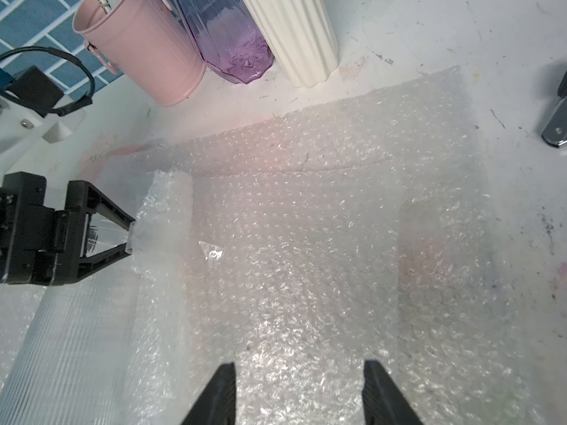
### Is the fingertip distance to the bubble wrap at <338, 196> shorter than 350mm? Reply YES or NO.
YES

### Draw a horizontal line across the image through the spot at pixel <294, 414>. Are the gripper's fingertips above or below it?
above

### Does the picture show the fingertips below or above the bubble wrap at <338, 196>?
below

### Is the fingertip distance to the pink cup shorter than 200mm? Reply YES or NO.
NO

